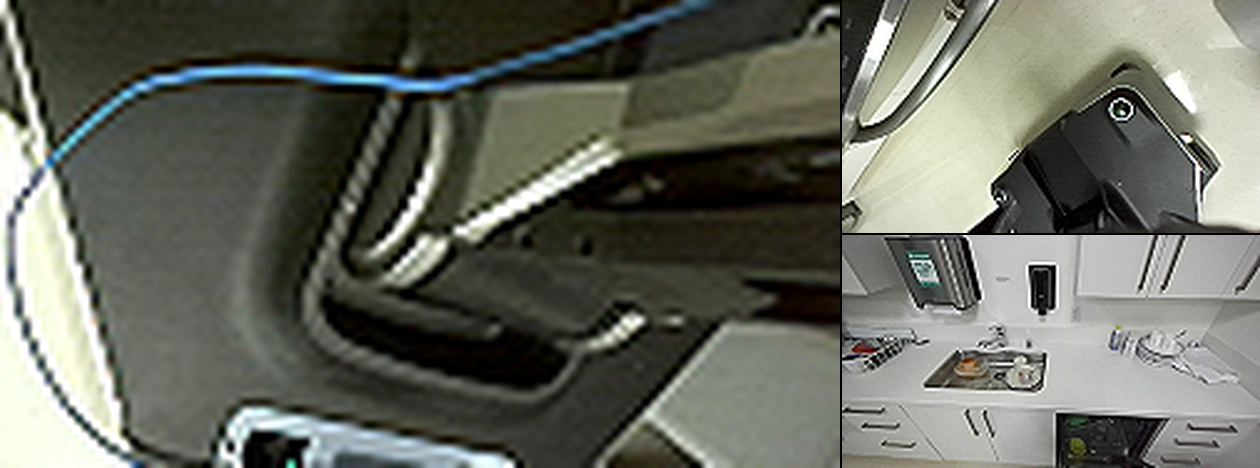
**Calculate the distance from the spot at 586,380 to the spot at 426,94. Give it in millimetres.**
Approximately 272 millimetres.

**Depth estimate for the spot at 586,380, please. Give it in millimetres.**
I'd say 521 millimetres.

**In three-dimensional space, how far apart are the spot at 404,87 and the spot at 146,3? Give it in millimetres.**
approx 138 millimetres

**Need depth of the spot at 94,64 from the camera. Give it in millimetres.**
342 millimetres, roughly.

**Depth reading at the spot at 192,365? Give it in millimetres.**
The spot at 192,365 sits about 383 millimetres away.

